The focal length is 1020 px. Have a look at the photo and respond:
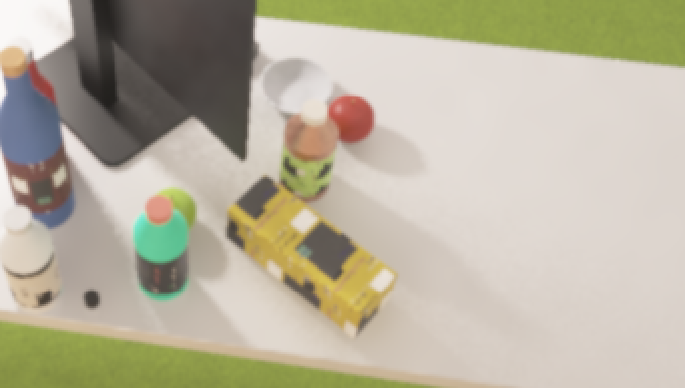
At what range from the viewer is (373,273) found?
1.216 m

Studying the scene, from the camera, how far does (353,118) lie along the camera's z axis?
1345mm

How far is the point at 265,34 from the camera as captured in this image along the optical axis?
147.9cm

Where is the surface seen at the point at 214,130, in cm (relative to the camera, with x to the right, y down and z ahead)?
(-15.1, -7.5, 120.0)

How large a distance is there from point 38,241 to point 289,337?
1.050 feet

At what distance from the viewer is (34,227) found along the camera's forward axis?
110.2 centimetres

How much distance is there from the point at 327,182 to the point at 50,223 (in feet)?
1.165

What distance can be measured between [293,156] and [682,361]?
0.508 metres

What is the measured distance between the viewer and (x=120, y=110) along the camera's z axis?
136.8cm

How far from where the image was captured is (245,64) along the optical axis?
3.425 feet

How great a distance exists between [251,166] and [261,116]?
83mm

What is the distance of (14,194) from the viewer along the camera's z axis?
121.5 cm

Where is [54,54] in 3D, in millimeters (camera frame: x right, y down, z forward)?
(-407, -196, 1406)

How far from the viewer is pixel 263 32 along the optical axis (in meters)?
1.481

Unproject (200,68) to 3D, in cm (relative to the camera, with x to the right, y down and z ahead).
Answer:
(-15.8, -14.0, 113.0)

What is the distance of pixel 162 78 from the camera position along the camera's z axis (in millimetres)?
1225
